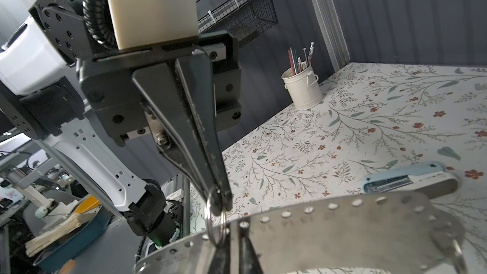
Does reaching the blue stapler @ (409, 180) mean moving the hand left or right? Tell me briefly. Right!
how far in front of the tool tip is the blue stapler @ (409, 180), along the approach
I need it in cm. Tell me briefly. Around 16.4 cm to go.
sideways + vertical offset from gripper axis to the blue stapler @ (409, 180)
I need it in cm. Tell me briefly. The gripper should go 25.2 cm right and 9.9 cm down.
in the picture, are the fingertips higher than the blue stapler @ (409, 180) No.
